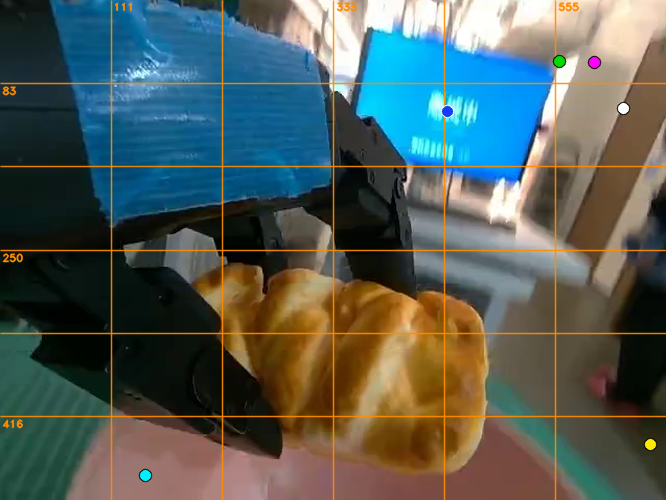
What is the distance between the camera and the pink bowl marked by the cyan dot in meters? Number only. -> 0.16
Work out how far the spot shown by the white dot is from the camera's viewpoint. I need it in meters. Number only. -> 3.84
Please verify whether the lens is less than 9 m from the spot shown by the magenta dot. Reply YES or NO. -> YES.
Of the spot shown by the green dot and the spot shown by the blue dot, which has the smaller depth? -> spot shown by the blue dot
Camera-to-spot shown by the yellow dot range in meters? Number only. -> 1.81
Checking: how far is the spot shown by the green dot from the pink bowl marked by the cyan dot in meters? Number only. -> 4.79
